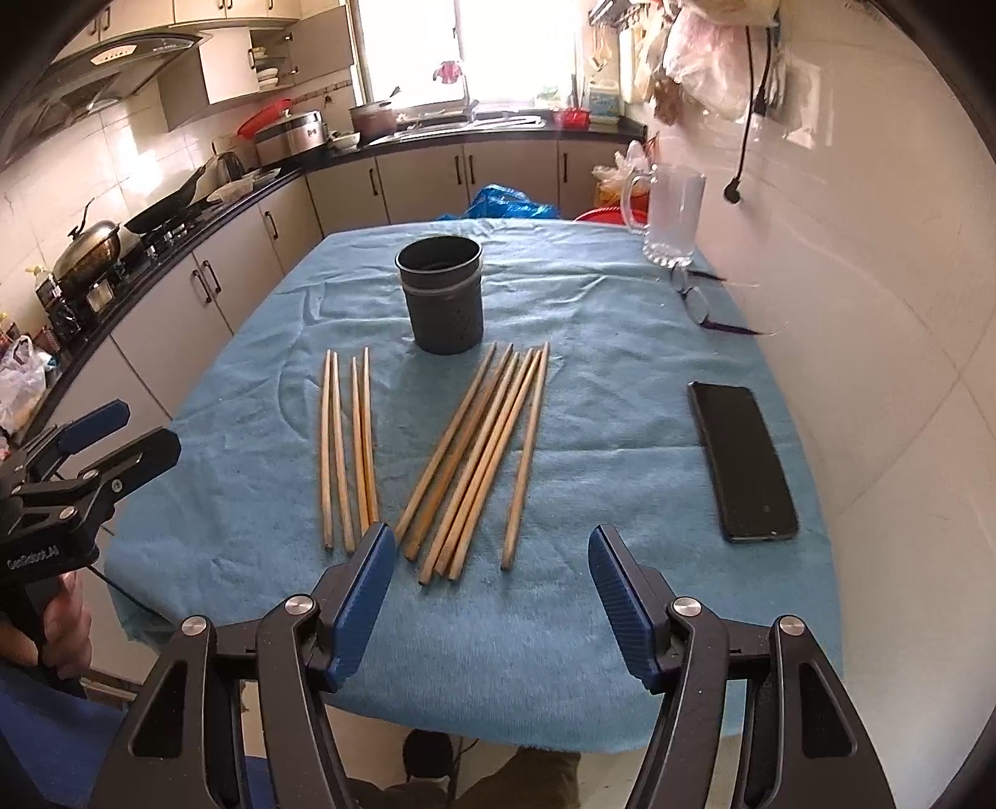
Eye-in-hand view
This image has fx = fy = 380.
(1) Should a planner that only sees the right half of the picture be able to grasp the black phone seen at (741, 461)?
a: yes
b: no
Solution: a
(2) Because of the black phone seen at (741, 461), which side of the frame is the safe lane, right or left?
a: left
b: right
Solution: a
